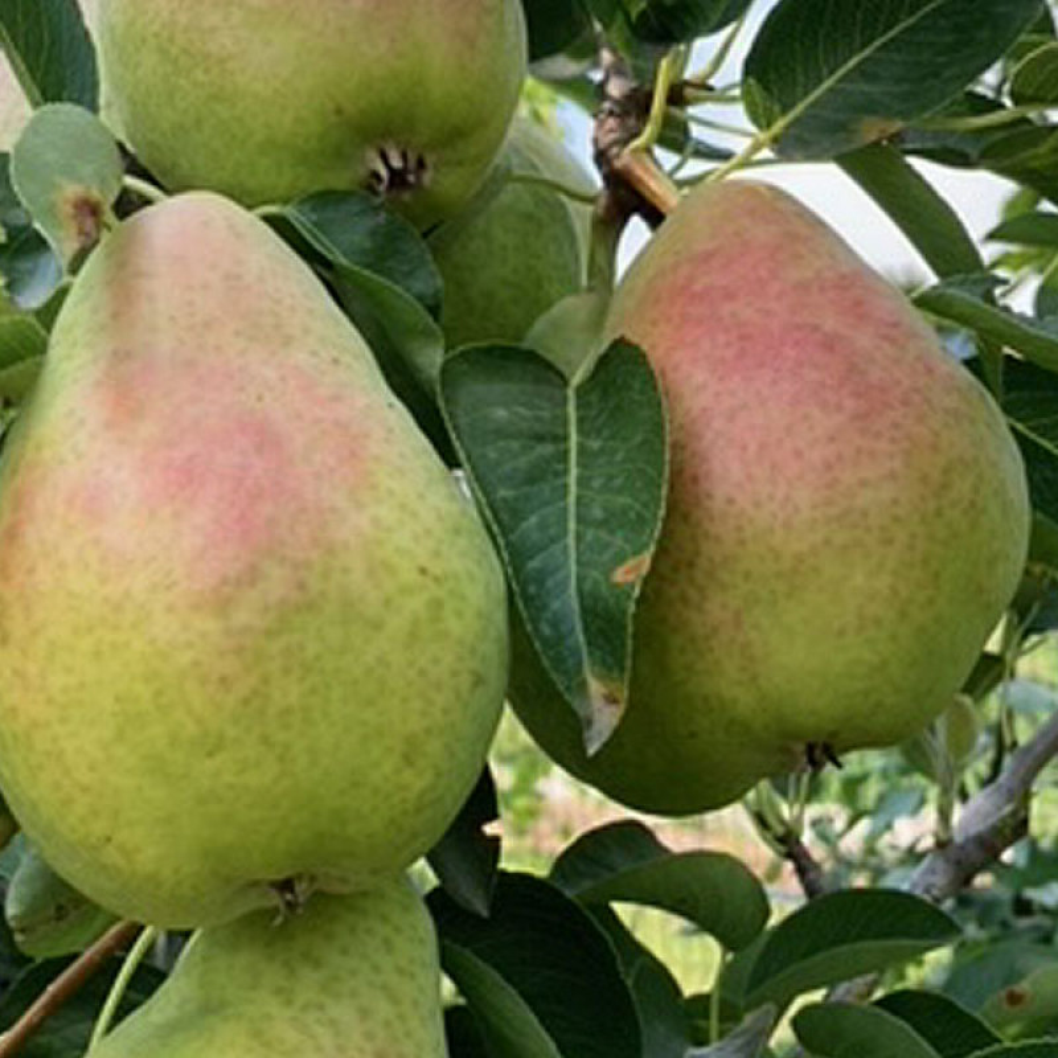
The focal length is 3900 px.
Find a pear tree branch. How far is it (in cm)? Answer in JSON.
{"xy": [619, 150], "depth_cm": 64.8}
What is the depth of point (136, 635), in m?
0.517
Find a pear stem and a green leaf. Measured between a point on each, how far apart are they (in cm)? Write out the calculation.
Pear stem: pixel (122, 984), depth ≈ 60.7 cm
Green leaf: pixel (568, 501), depth ≈ 56.9 cm
Gap across the image ≈ 10.2 cm
Depth gap = 60.7 - 56.9 = 3.8 cm
Total distance = √(gap across the image² + depth gap²) = √(10.2² + 3.8²) = 10.9 cm
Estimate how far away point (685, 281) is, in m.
0.604
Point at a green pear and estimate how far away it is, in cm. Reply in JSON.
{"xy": [796, 515], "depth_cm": 57.0}
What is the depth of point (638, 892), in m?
0.703
